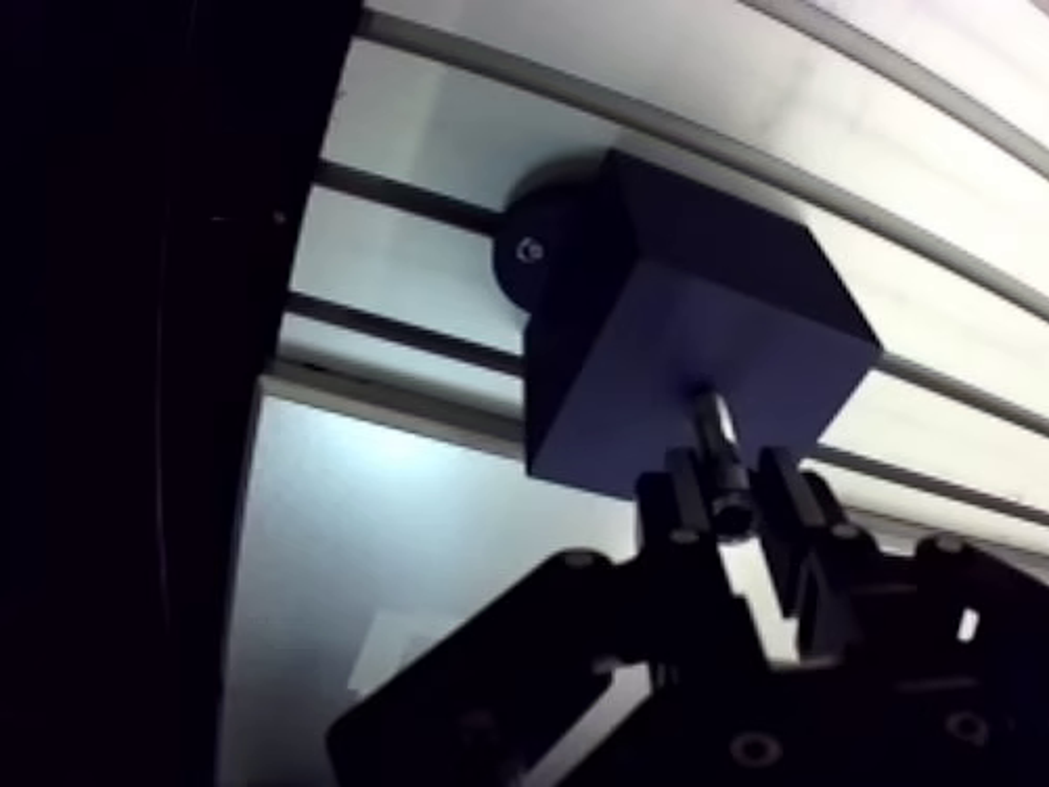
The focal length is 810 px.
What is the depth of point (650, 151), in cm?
23.8
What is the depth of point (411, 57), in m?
0.212
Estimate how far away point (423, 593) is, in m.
0.347
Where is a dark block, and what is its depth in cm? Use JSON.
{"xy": [696, 298], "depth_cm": 19.2}
